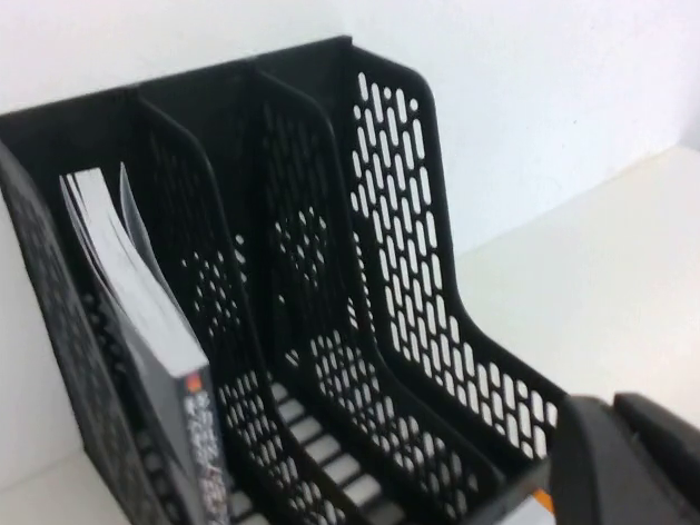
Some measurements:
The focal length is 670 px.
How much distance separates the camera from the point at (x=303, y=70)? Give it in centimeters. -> Approximately 48.2 cm.
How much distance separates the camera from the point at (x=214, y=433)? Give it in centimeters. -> Approximately 27.1 cm.
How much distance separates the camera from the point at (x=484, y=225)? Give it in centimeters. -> Approximately 74.3 cm.
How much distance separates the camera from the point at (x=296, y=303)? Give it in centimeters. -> Approximately 55.3 cm.
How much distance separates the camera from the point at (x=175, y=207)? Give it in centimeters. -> Approximately 42.7 cm.
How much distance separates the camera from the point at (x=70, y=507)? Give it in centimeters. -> Approximately 51.0 cm.
